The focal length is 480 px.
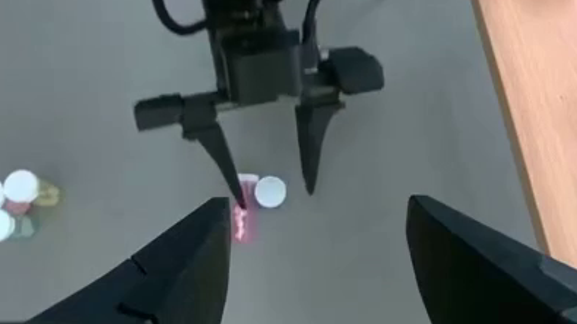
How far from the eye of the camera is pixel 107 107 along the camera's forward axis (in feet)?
1.544

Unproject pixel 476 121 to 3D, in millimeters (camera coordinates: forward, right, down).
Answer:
(499, 198, -43)

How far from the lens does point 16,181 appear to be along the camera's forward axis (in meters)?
0.388

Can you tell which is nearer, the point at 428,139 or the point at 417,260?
the point at 417,260

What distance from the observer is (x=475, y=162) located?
0.489 meters

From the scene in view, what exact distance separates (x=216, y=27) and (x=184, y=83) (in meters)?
0.174

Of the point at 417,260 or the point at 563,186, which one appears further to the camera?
the point at 563,186

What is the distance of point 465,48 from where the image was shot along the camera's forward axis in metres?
0.517

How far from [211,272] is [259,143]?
1.287 feet

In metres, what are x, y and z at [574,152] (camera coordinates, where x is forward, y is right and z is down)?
(0.344, 0.207, -0.007)

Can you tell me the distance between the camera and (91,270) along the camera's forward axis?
436mm

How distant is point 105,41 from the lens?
48.6 centimetres

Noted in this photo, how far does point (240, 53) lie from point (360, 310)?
0.912 ft

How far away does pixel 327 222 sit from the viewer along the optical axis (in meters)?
0.464

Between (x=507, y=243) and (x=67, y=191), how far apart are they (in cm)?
44.4

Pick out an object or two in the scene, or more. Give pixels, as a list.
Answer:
- bottle (257,197)

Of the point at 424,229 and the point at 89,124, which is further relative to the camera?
the point at 89,124

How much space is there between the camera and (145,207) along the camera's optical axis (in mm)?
452
